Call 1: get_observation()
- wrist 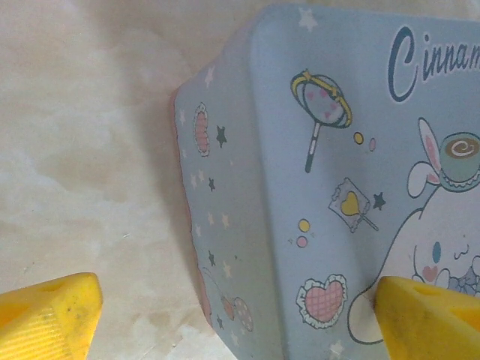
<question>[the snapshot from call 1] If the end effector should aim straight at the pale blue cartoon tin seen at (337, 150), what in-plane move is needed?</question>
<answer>The move is 2.7 cm to the right and 4.4 cm up.</answer>
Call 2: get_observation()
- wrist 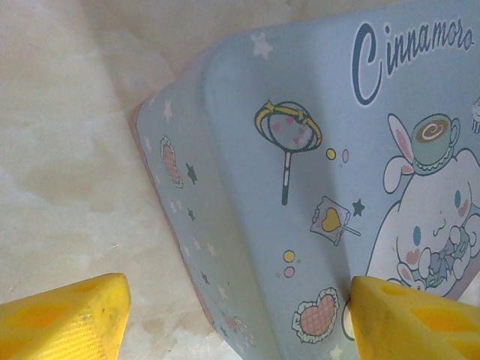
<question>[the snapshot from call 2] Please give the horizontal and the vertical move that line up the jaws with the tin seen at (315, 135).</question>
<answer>About 2.0 cm to the right and 4.9 cm up.</answer>
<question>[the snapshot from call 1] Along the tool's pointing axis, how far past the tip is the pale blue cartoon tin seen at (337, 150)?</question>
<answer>The pale blue cartoon tin seen at (337, 150): 0.8 cm.</answer>
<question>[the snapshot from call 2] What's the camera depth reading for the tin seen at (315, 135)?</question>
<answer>Depth: 7.8 cm.</answer>
